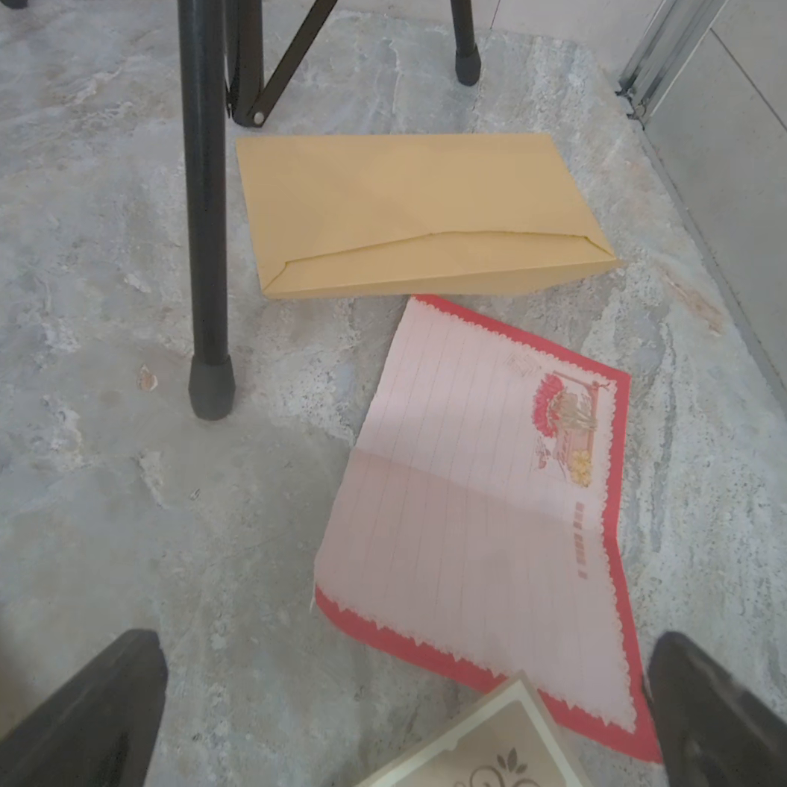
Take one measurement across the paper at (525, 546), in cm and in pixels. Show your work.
Real size ≈ 16.3 cm
Opposite edges: (471, 685), (598, 363)
Size in pixels = √((598 - 471)² + (685 - 363)²) = 346 px
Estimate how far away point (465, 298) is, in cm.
28.3
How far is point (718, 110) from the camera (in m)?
0.35
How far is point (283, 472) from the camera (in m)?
0.22
